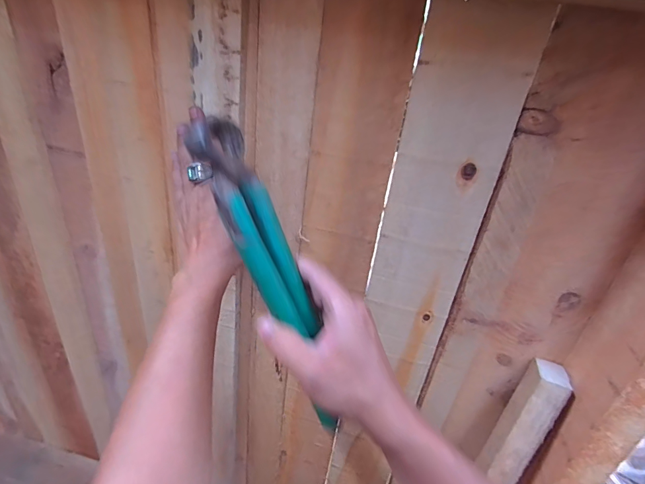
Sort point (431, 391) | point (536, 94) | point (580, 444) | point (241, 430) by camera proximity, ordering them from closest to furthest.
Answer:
1. point (536, 94)
2. point (580, 444)
3. point (431, 391)
4. point (241, 430)

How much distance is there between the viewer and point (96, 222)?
0.520 metres

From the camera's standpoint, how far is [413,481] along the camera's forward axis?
27.7cm

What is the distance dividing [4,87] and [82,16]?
15.9 centimetres

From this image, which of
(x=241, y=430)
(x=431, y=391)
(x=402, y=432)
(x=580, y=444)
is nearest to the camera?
(x=402, y=432)

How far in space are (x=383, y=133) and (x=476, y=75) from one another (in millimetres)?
91

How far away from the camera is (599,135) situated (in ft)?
1.046

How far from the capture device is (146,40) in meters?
0.380

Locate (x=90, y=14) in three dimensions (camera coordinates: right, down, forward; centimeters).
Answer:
(-23.4, -22.9, 38.0)

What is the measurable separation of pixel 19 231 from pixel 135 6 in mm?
390

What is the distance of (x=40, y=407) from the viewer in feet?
2.656

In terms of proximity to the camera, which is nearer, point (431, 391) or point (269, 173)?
point (269, 173)

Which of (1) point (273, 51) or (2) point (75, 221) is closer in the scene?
(1) point (273, 51)

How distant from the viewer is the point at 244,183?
0.279 meters

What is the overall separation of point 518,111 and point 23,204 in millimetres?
629

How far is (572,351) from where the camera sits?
0.416 meters

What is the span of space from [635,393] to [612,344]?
0.046 meters

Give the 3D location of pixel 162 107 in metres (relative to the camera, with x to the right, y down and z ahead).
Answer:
(-0.174, -0.146, 0.410)

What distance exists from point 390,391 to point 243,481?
62.6 cm

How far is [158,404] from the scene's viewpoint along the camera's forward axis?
277mm

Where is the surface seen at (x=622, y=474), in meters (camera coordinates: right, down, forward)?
(0.681, 0.528, 0.855)

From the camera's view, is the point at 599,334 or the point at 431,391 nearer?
the point at 599,334

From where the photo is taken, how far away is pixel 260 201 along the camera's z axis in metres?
0.287
